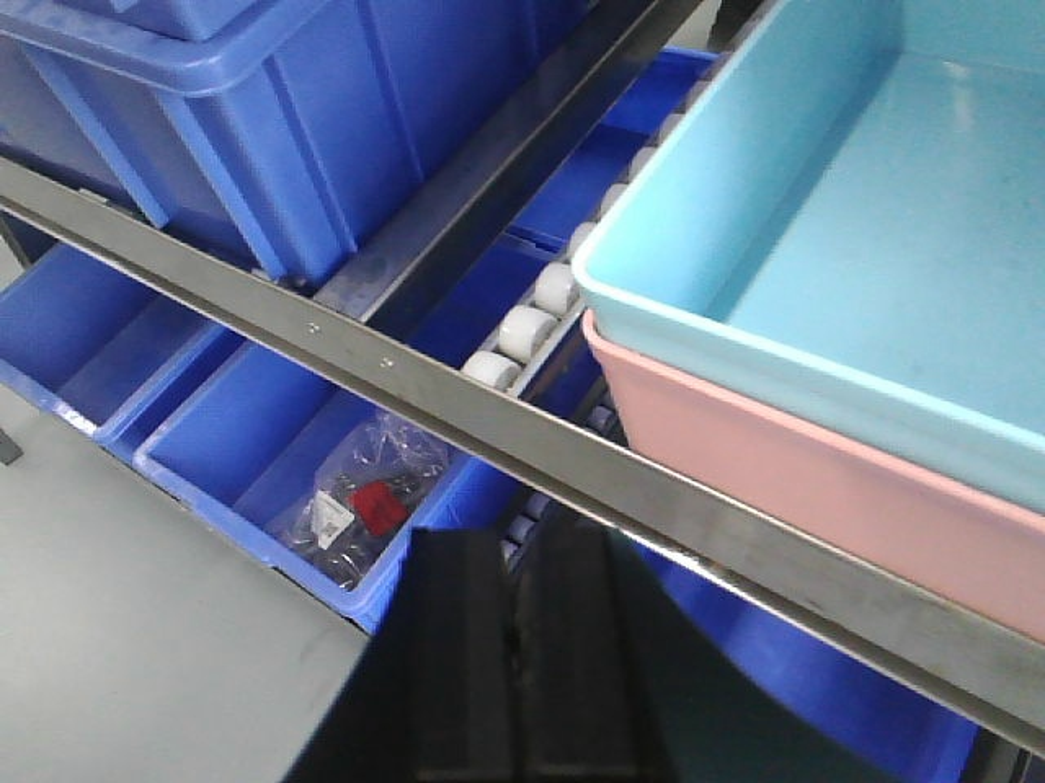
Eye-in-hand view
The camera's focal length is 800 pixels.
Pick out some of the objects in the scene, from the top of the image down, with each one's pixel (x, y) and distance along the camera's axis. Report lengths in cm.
1. blue plastic crate: [280, 141]; 41.4 cm
2. light blue plastic bin: [844, 230]; 39.6 cm
3. blue plastic crate: [88, 345]; 132.1 cm
4. blue plastic tray: [250, 444]; 100.5 cm
5. clear plastic bag: [384, 468]; 97.4 cm
6. pink plastic bin: [965, 545]; 25.8 cm
7. blue plastic crate: [900, 731]; 72.9 cm

